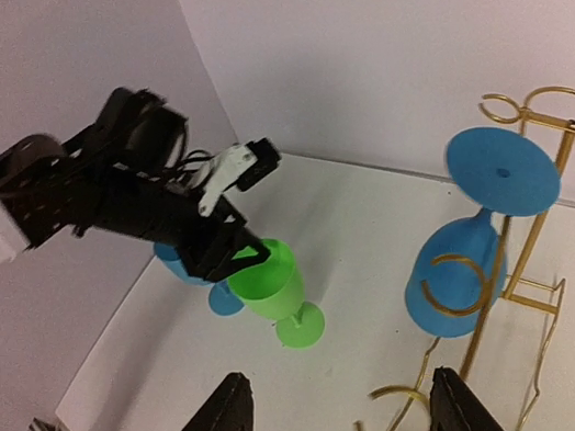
Operator: Which way must you shift to be aligned with the rack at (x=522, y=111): left or right? Reply in plain English.
Robot: Right, that's it.
Operator: Gripper-frame vertical error to the rack, in centimeters? Reply in plain English.
Robot: Go 3.4 cm up.
